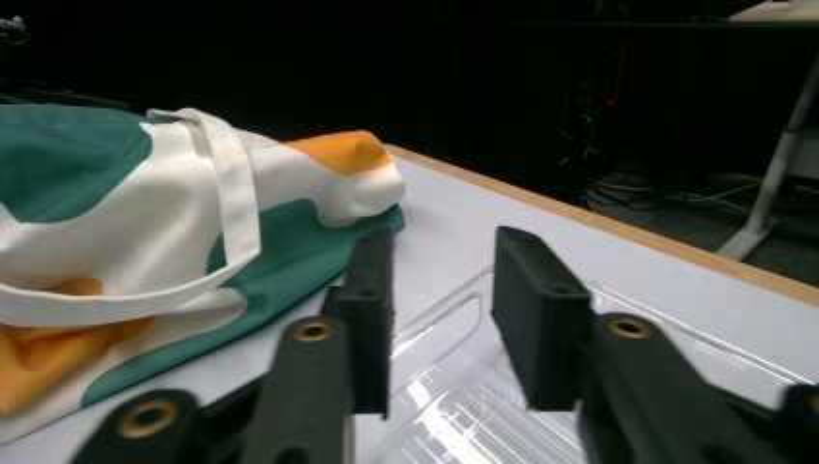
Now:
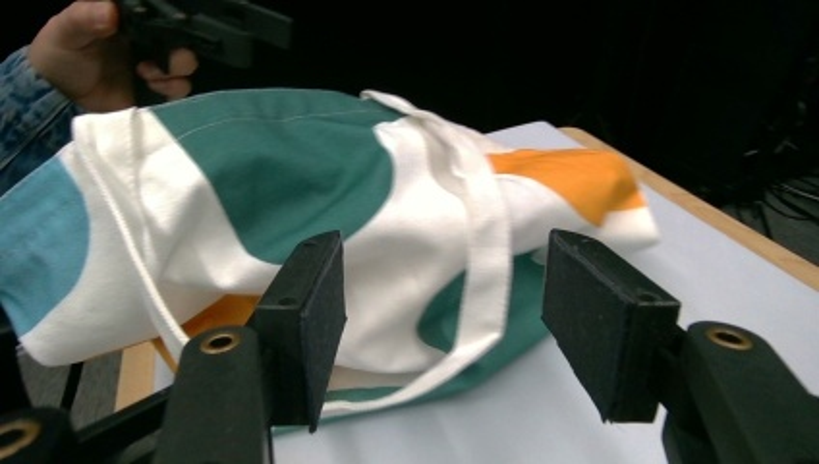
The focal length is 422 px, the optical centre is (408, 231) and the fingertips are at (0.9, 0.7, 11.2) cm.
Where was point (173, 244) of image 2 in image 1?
out of view
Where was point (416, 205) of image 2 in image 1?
[170, 164]
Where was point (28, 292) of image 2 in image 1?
out of view
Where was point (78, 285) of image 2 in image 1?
out of view
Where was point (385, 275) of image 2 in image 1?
[157, 226]
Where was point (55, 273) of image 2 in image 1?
out of view
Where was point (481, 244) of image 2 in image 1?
[228, 184]
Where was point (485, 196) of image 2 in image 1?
[226, 150]
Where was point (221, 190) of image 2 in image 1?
out of view
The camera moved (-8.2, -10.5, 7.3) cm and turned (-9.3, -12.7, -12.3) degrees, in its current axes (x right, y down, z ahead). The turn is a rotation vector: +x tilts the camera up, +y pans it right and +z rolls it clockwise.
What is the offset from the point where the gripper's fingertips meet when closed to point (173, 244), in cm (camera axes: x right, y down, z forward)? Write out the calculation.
In image 1: out of view, so can't triangulate
Depth ≈ 20.1 cm
Right of the camera = (x - centre x) × depth / focal length = (173 - 408) × 20.1 / 422 = -11.2 cm
Down from the camera = (y - centre y) × depth / focal length = (244 - 231) × 20.1 / 422 = 0.6 cm
From the fingertips = (right, down, depth) - fingertips = (-11.2, 0.6, 20.1) - (0.9, 0.7, 11.2) = (-12.1, -0.1, 8.9) cm
Between the fingers? no
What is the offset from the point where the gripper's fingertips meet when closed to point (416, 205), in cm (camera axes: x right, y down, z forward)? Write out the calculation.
In image 1: (170, 164)
Lens distortion: small
Without the rotation = (170, 164) rotated by (9.3, 12.7, 12.3) degrees = (298, 63)
Parallax in y = 63 - 205 = -142 px
Pixels from centre = 63 - 231 = -168 px
Depth = (focal length × move down - pixels from centre × move ahead) / parallax = (422 × (-10.5) - (-168) × 7.3) / (-142) = (-4431 - (-1226.4)) / (-142) = -3204.6 / (-142) = 22.6 cm
Right of the camera = (x - centre x) × depth / focal length = (416 - 408) × 22.6 / 422 = 0.4 cm
Down from the camera = (y - centre y) × depth / focal length = (205 - 231) × 22.6 / 422 = -1.4 cm
From the fingertips = (right, down, depth) - fingertips = (0.4, -1.4, 22.6) - (0.9, 0.7, 11.2) = (-0.5, -2.1, 11.4) cm
Between the fingers? no
